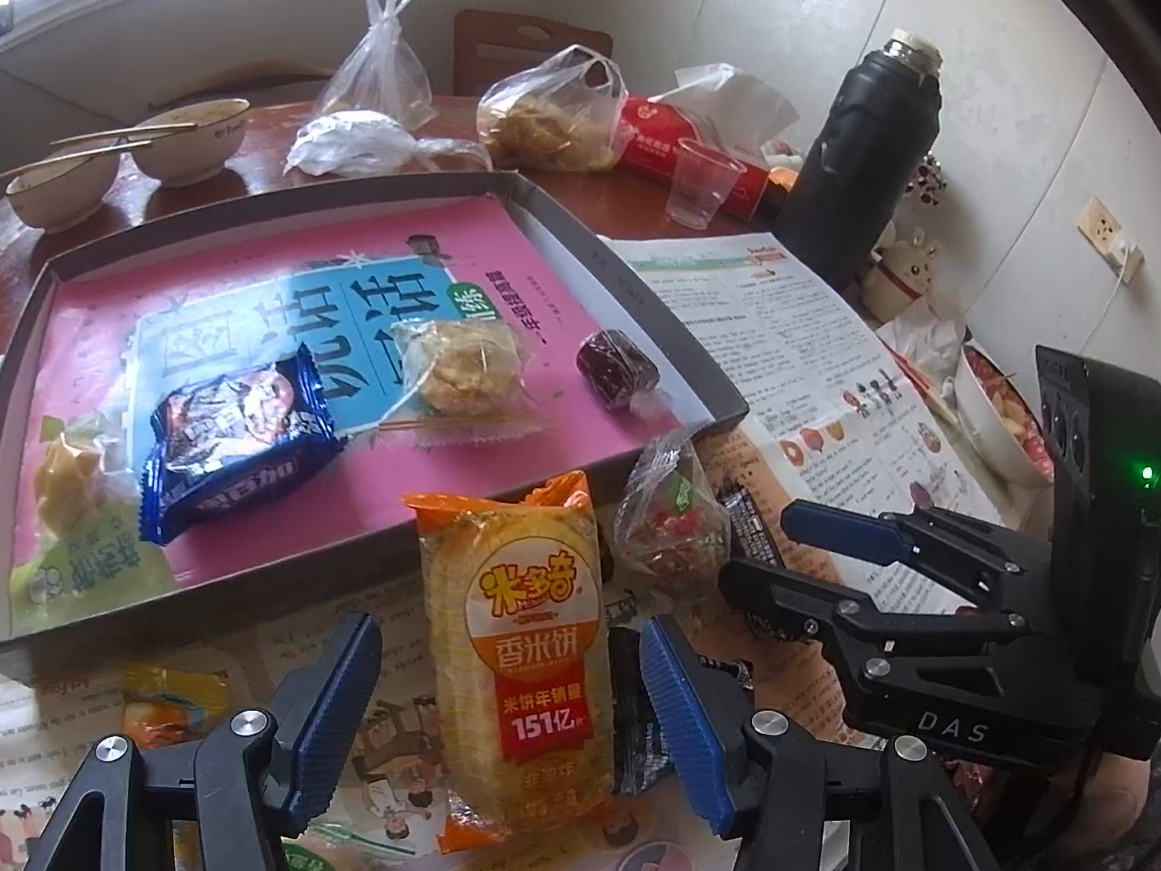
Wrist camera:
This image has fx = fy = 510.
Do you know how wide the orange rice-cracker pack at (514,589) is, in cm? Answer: 4.5cm.
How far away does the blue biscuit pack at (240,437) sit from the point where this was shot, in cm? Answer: 14.1cm.
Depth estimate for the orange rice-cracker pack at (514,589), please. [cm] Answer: 12.3cm.
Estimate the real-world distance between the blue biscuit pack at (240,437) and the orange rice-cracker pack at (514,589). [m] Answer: 0.096m.
